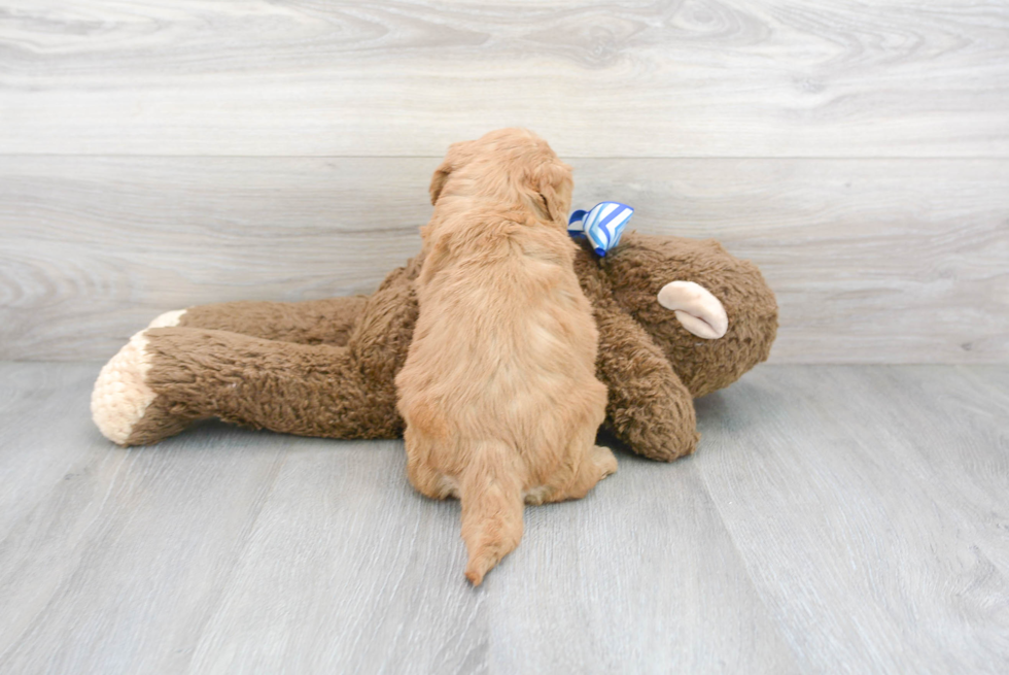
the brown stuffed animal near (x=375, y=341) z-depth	85.4 centimetres
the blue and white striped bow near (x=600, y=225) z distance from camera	86.2 centimetres
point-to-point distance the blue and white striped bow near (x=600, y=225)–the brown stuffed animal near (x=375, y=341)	20.3 centimetres
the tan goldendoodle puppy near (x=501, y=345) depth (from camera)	74.1 centimetres
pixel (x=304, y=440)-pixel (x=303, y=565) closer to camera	Pixel (x=303, y=565)
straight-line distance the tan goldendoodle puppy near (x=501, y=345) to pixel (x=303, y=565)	19.9 centimetres
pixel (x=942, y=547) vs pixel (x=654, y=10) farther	Pixel (x=654, y=10)
